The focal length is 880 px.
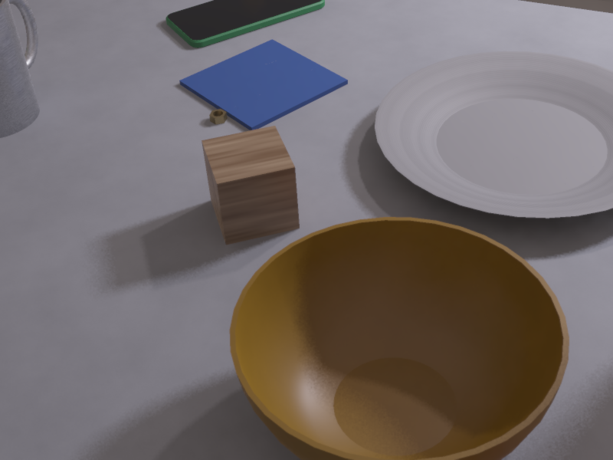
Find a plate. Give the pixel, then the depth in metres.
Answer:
(505, 133), 0.708 metres

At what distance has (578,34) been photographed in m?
0.832

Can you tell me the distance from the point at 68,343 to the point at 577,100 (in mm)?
451

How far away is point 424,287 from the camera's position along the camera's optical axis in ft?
1.771

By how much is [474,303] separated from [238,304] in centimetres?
14.5

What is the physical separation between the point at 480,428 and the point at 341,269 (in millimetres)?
125

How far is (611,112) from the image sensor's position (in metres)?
0.712

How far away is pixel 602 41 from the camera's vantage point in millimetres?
821

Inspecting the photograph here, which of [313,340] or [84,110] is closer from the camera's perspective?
[313,340]

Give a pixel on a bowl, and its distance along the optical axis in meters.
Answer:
[398,343], 0.538 meters

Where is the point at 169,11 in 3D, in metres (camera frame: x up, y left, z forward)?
(0.228, 0.142, 0.916)

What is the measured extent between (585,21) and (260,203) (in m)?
0.427

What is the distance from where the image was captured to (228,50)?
84.5 cm

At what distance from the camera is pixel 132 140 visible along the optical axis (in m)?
0.735

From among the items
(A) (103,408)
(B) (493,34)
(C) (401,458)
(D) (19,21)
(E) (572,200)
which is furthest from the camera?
(D) (19,21)

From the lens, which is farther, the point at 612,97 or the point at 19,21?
the point at 19,21

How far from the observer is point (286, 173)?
60.3cm

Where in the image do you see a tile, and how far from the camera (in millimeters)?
(263, 83), 785 millimeters

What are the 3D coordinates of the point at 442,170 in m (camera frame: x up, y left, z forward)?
(0.045, -0.103, 0.669)

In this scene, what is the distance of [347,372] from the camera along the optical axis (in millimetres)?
526

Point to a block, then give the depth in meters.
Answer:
(251,184), 0.600 meters
